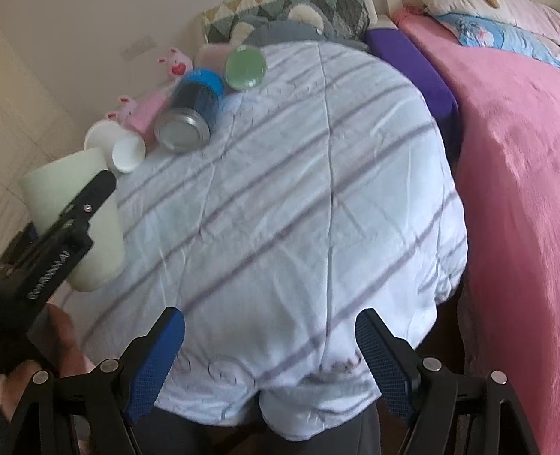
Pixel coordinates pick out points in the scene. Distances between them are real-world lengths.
The spot at pixel 180,42 lies at a distance from the spot at pixel 208,235 of about 55.2 inches.
The spot at pixel 202,214 lies at a distance from the spot at pixel 54,170 of about 5.0 inches.
The spot at pixel 219,142 lies at a distance from the spot at pixel 426,72 of about 21.3 inches.
The range from the camera to the spot at pixel 208,235 is 7.9 inches.
The range from the camera to the spot at pixel 202,214 is 8.5 inches.
In camera coordinates, the spot at pixel 426,72 has a depth of 18.9 inches.
